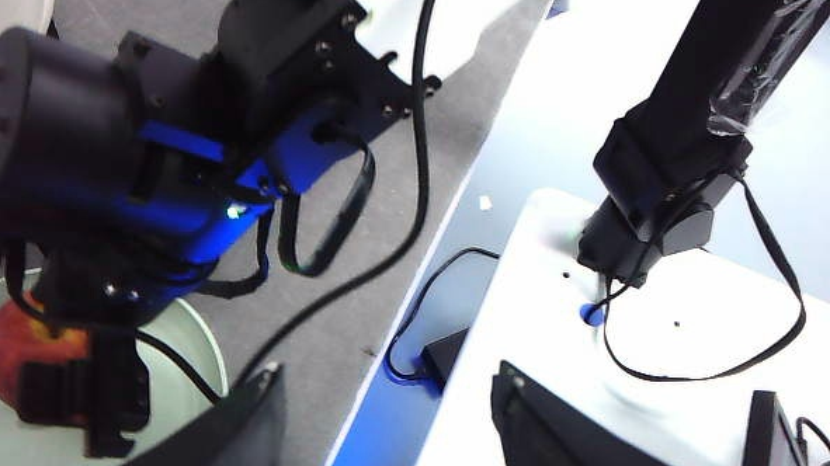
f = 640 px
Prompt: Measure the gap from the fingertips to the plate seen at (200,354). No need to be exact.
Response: 0.34 m

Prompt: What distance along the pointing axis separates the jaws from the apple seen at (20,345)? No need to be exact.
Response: 0.18 m

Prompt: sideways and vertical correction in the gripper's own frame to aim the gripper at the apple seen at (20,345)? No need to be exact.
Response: left 0.19 m, down 0.09 m

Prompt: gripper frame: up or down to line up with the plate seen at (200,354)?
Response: down

